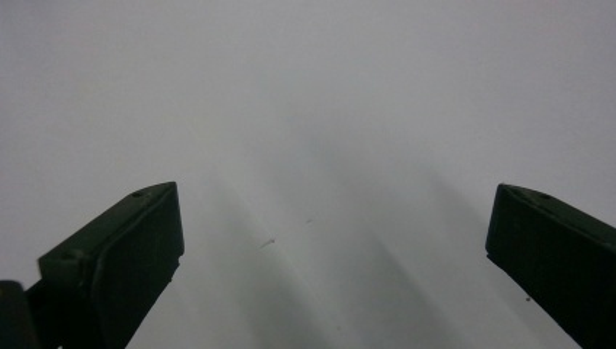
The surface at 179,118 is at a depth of 6 inches.
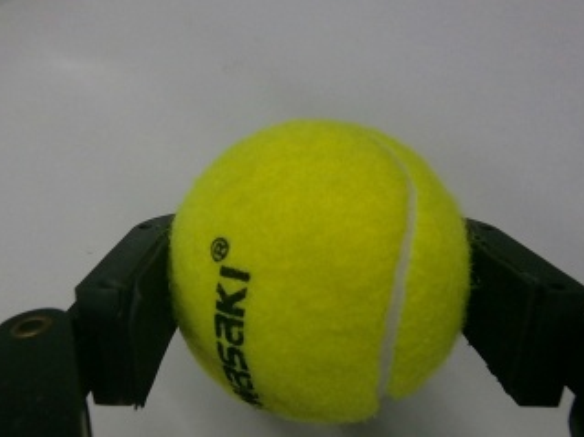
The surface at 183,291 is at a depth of 3 inches.
